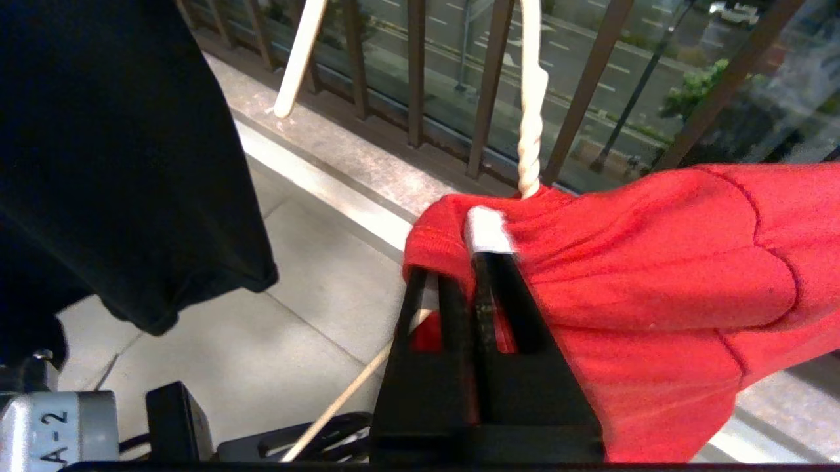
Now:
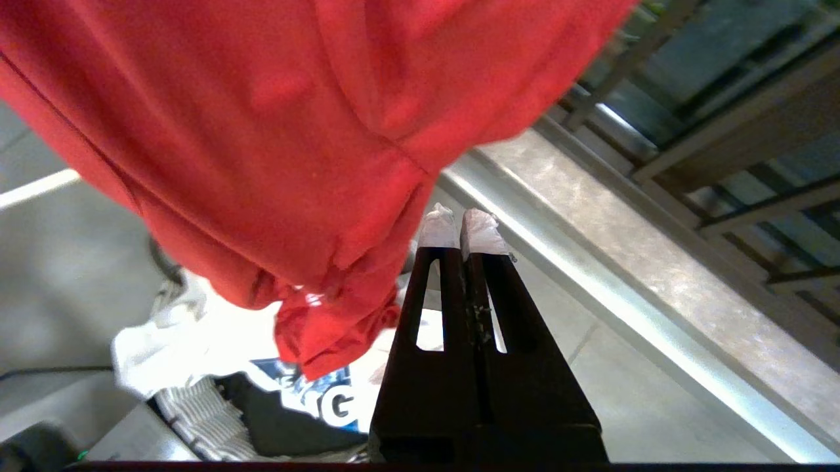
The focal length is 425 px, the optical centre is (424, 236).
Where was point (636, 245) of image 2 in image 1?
[785, 412]
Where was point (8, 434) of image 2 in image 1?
out of view
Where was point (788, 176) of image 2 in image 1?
out of view
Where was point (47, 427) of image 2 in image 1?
out of view
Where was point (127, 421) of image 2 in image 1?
out of view
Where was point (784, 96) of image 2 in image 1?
out of view
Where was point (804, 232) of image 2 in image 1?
out of view
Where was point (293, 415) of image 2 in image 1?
out of view
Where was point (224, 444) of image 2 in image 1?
out of view
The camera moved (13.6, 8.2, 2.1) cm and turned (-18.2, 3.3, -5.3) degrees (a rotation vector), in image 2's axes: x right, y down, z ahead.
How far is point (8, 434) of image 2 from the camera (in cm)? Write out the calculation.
Match in image 1: out of view, so can't triangulate
Depth ≈ 56.1 cm
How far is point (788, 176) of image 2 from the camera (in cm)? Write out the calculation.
Match in image 1: out of view, so can't triangulate
Depth ≈ 54.7 cm
